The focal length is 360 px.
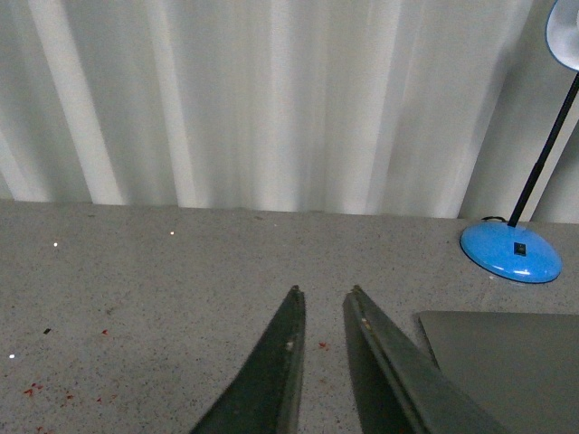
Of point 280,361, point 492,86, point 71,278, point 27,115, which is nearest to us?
point 280,361

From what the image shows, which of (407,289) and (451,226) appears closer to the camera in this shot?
(407,289)

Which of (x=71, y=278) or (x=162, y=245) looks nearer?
(x=71, y=278)

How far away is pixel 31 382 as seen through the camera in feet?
1.11

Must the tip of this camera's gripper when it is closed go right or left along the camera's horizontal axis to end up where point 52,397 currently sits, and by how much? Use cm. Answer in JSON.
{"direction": "left", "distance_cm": 22.6}

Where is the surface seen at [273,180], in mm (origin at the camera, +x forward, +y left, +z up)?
(600, 26, 70)

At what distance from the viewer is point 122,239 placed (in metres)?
0.54

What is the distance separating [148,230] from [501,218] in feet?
1.90

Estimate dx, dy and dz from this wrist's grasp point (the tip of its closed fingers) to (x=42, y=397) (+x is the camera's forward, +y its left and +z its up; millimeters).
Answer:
(226, 236, -139)

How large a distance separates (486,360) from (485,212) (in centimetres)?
36.7

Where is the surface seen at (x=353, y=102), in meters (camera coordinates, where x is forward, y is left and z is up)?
(0.538, -0.095, 0.179)

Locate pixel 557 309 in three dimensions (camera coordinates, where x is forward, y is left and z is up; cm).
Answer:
(45.6, -34.3, -11.2)

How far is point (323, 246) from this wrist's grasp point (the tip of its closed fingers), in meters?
0.45

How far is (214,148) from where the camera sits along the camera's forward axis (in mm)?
593

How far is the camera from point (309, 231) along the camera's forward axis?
581mm

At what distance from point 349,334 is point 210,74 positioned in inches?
20.35

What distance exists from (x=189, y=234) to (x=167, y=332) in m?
0.20

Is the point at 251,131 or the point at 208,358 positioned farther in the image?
the point at 251,131

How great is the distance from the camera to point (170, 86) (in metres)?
0.51

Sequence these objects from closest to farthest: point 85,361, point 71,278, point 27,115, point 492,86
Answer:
point 85,361 → point 71,278 → point 492,86 → point 27,115

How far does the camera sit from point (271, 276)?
485mm

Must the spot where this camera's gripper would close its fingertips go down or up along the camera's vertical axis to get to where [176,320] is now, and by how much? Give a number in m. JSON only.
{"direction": "down", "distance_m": 0.091}

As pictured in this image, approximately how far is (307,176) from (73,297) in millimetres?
384

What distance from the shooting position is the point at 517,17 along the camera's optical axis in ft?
1.52

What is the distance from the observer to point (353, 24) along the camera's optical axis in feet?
1.59

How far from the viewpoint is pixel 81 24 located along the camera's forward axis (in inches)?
18.74

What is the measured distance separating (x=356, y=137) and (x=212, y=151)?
0.23 meters
